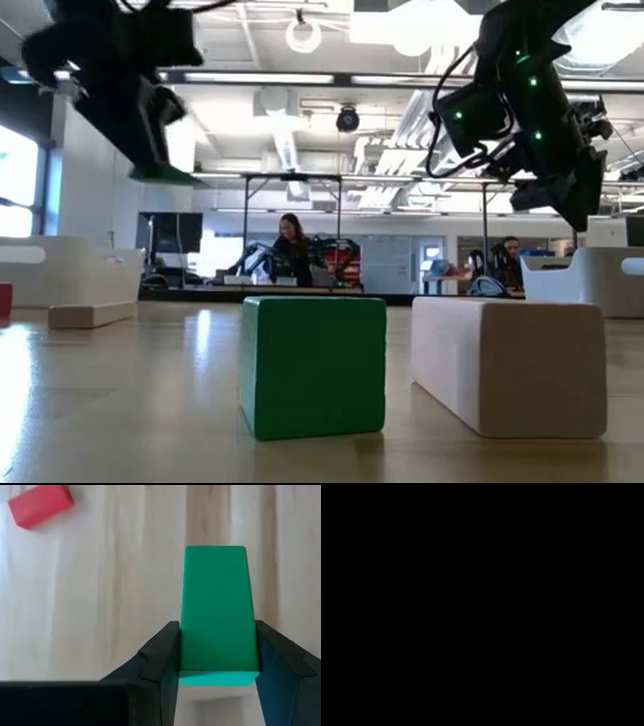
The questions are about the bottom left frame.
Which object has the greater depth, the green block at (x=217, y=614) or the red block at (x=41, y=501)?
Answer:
The red block
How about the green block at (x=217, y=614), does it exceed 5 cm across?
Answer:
No
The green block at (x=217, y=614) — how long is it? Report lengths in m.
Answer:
Approximately 0.063 m
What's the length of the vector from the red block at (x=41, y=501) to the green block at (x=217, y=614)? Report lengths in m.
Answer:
Approximately 0.244 m
